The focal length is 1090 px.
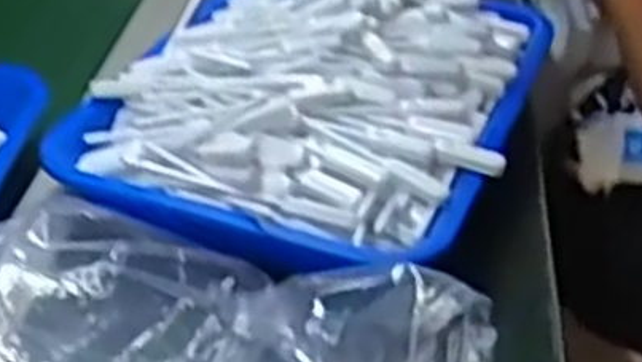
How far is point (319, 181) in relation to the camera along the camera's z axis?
0.651 meters

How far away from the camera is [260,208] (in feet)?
2.068

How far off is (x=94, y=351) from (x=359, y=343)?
136 millimetres

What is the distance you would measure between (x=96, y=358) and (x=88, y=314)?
0.059 m

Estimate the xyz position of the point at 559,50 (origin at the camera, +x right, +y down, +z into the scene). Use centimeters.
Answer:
(24.0, -13.2, 110.9)

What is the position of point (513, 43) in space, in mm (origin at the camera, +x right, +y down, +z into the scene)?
(144, -103, 820)

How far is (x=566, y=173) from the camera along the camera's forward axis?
1.044m

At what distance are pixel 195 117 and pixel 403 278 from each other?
0.212 m

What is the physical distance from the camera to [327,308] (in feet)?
1.851

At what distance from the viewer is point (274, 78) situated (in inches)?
27.92

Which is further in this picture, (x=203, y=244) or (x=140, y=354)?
(x=203, y=244)

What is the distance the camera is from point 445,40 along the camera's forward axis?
780 mm

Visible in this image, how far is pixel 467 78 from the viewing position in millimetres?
746

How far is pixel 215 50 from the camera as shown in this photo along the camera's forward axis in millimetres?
745

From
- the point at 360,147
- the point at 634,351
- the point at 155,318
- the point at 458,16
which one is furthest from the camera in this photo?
the point at 634,351

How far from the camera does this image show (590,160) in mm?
1030

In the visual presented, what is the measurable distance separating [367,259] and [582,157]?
51.6 cm

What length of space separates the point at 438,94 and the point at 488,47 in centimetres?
9.8

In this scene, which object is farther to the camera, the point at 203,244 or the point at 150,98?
the point at 150,98

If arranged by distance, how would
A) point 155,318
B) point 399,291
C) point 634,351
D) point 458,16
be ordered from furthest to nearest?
point 634,351
point 458,16
point 155,318
point 399,291

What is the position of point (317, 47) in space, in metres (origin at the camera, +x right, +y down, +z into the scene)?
(-0.002, -0.089, 0.726)

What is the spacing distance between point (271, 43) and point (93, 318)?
0.765ft

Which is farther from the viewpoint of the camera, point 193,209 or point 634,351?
point 634,351
